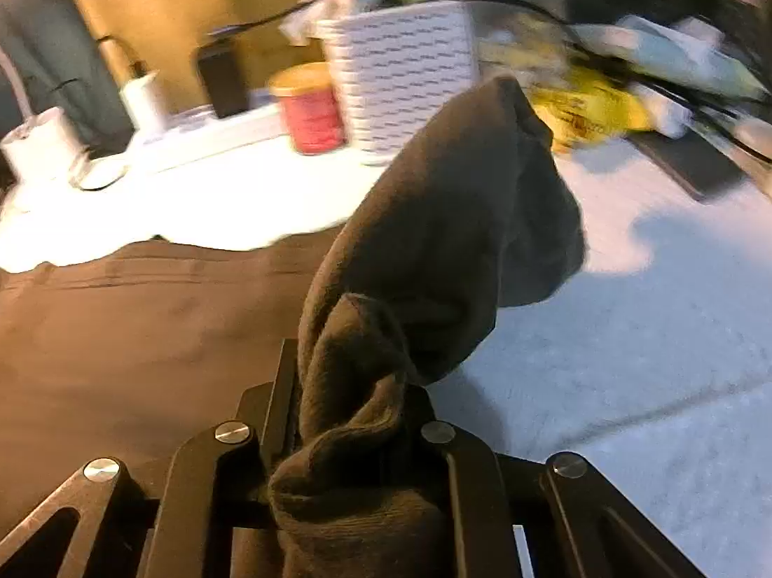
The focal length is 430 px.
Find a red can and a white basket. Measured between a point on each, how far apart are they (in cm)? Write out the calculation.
Red can: at (302, 89), depth: about 31.4 cm
White basket: at (396, 64), depth: about 26.4 cm
Gap across the image: about 6.4 cm
Depth gap = 31.4 - 26.4 = 5.0 cm
Distance = sqrt(gap across the image^2 + depth gap^2) = sqrt(6.4^2 + 5.0^2) = 8.1 cm
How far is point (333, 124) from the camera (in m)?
0.33
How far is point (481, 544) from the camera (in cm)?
5.0
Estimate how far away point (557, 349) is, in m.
0.18
